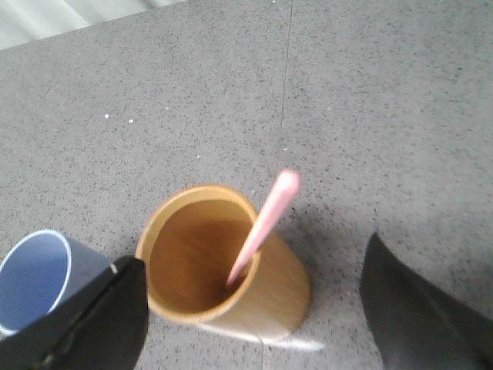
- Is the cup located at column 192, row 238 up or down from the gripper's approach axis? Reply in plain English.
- For pointing at the cup located at column 192, row 238, the required vertical shift in the gripper's own frame is down.
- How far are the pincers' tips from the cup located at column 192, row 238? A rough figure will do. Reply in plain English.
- Measured from the fingertips, the cup located at column 192, row 238 is 16 centimetres away.
